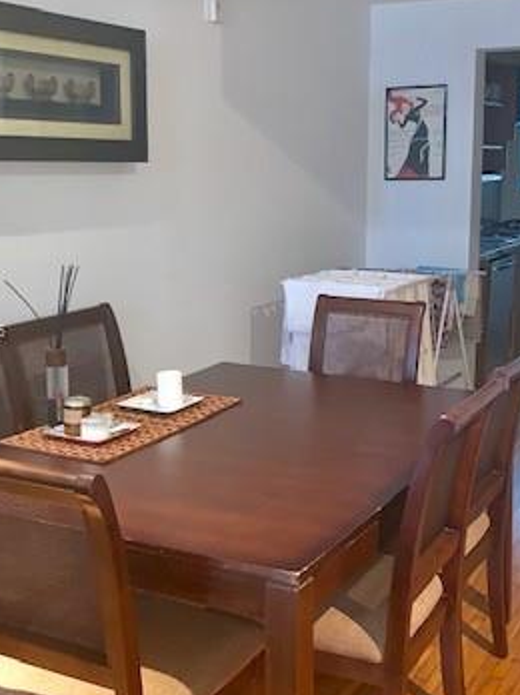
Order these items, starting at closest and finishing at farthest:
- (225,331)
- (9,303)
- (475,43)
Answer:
(9,303)
(225,331)
(475,43)

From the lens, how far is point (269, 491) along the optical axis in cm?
204

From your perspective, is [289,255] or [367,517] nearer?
[367,517]

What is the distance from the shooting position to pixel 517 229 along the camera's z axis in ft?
22.3

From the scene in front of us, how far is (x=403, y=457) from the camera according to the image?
88.8 inches

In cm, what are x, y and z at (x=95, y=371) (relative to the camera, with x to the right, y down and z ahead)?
(-51, 7, 307)

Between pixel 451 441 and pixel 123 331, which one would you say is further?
pixel 123 331

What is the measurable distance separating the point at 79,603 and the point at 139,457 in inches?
23.9

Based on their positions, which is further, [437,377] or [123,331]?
[437,377]

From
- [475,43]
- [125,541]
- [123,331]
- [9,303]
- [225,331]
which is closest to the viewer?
[125,541]

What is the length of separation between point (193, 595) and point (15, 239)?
5.07 ft

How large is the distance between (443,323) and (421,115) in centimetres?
122

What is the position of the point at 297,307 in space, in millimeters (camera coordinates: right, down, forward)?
(158, -171, 4209)

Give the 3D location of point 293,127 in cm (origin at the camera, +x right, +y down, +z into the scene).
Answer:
(15, -101, 453)

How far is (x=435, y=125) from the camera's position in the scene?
5.19 meters

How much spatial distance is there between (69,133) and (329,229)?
2.19 m

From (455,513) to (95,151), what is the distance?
5.41ft

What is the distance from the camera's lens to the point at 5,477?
1.56 meters

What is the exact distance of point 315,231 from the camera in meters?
4.83

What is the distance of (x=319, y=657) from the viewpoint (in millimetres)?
2065

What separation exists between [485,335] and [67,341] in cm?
343

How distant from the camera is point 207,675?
186 cm

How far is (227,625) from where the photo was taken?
2.00 m
